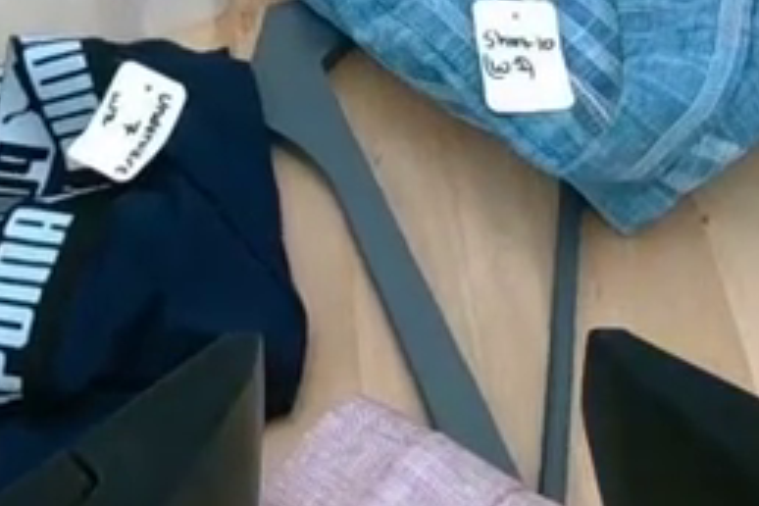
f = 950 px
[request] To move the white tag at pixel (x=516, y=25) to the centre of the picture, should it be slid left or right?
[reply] left
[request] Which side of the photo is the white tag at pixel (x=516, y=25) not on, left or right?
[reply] left
